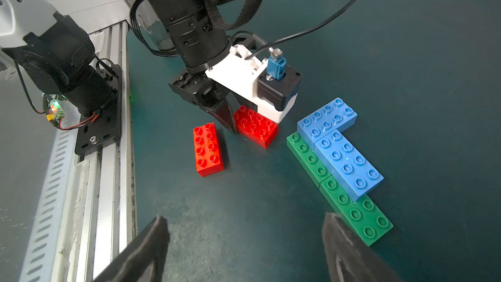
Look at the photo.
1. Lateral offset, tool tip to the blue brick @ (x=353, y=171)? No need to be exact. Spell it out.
right by twelve centimetres
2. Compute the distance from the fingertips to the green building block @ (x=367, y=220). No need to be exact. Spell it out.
eighteen centimetres
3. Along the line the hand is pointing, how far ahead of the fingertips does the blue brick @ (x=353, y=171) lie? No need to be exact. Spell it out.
ten centimetres
